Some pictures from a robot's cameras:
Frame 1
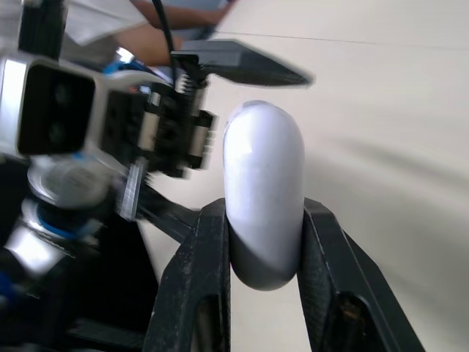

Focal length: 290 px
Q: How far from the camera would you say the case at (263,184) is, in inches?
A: 2.8 inches
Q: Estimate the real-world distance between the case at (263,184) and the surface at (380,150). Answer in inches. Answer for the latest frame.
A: 8.8 inches
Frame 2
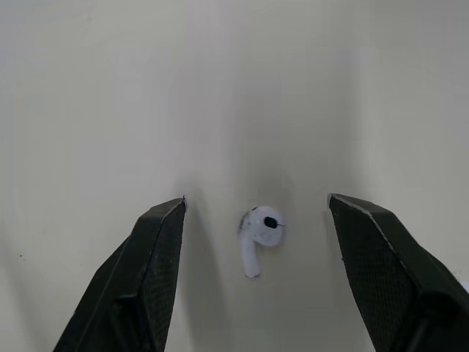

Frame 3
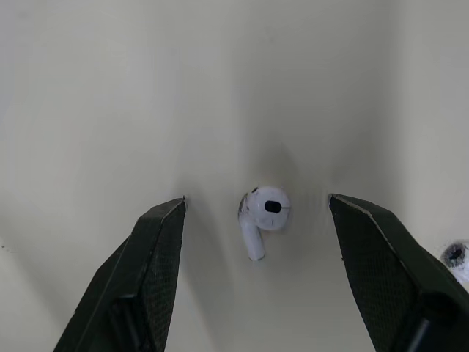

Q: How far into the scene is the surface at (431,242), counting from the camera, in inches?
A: 4.3 inches
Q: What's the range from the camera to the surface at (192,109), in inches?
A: 3.6 inches
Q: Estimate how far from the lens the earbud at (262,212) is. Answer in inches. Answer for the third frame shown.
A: 3.8 inches
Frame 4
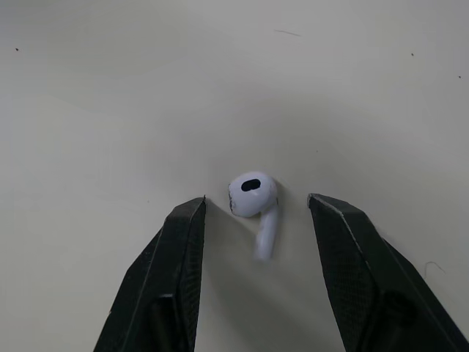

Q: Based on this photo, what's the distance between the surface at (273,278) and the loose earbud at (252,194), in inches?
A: 1.1 inches
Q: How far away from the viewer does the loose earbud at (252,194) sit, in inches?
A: 3.7 inches
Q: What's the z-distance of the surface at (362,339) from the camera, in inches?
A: 2.6 inches
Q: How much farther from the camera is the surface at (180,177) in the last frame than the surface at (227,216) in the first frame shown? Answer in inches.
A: 1.0 inches
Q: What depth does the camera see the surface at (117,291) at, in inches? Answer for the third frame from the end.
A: 2.3 inches
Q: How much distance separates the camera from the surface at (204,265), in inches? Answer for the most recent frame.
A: 3.8 inches
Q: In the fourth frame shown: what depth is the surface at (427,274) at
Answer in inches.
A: 3.7 inches
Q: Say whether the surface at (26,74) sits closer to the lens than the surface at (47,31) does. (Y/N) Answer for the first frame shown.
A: Y
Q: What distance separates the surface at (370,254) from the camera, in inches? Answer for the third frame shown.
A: 2.9 inches
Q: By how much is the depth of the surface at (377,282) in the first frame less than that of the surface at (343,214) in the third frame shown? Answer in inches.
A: 1.1 inches
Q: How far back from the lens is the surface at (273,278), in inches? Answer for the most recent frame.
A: 3.8 inches
